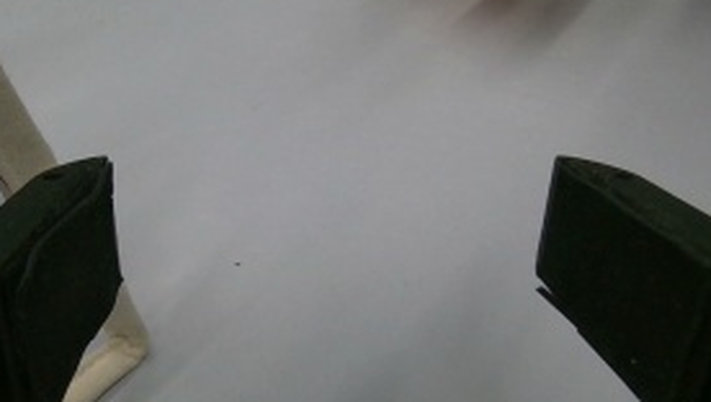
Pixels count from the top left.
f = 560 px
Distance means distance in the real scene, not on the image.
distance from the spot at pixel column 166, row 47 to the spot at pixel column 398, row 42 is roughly eleven centimetres
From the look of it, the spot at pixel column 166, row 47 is twenty-six centimetres from the camera.
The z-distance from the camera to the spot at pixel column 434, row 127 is twenty-two centimetres.
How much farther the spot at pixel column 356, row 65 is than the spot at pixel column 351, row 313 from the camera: nine centimetres.
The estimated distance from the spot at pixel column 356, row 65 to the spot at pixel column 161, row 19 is twelve centimetres.
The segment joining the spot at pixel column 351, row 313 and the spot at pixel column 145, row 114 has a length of thirteen centimetres.
